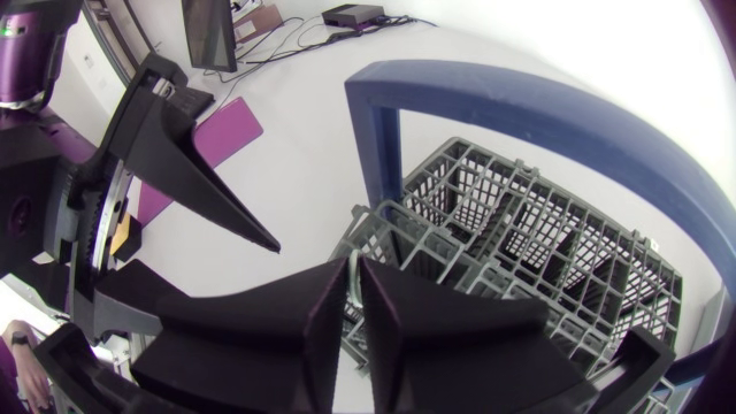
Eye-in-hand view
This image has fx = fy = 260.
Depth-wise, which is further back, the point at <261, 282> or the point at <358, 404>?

point at <261, 282>

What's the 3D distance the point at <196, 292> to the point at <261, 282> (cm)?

11.0

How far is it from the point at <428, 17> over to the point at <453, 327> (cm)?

82.5

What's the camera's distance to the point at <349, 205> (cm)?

31.1

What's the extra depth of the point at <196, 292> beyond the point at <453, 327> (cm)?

24.6

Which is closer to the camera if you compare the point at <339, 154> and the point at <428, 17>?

point at <339, 154>

